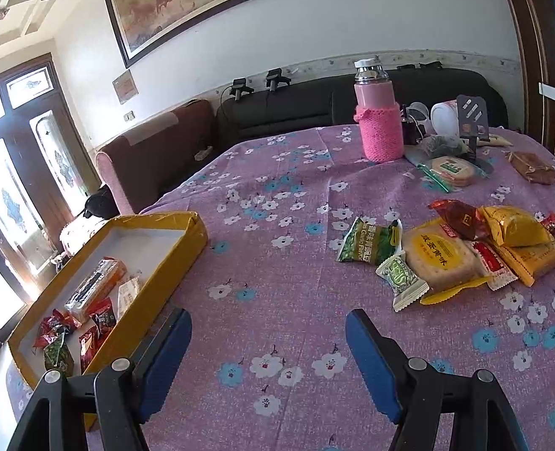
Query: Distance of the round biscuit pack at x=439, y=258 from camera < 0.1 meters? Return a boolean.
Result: False
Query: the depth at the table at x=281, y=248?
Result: Estimated at 0.303 meters.
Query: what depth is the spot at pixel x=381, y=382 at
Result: Maybe 0.066 meters.
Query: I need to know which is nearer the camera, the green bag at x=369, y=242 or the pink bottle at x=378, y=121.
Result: The green bag, it seems.
